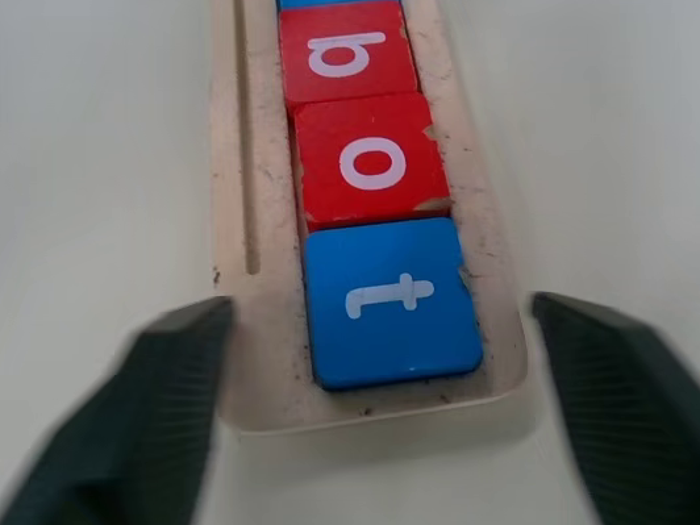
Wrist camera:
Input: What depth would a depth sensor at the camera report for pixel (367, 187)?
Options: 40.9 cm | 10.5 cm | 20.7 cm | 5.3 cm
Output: 10.5 cm
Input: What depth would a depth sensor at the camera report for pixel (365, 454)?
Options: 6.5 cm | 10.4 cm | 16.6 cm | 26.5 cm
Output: 10.4 cm
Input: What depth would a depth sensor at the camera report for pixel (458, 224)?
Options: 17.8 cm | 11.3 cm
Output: 11.3 cm
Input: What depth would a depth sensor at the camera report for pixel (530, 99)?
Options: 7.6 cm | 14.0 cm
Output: 14.0 cm
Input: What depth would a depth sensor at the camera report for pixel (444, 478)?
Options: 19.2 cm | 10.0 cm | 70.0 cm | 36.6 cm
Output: 10.0 cm
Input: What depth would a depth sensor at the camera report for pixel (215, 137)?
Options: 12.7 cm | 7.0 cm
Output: 12.7 cm
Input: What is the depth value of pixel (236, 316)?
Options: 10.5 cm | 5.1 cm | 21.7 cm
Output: 10.5 cm
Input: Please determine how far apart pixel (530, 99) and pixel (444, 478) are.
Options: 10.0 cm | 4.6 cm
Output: 10.0 cm
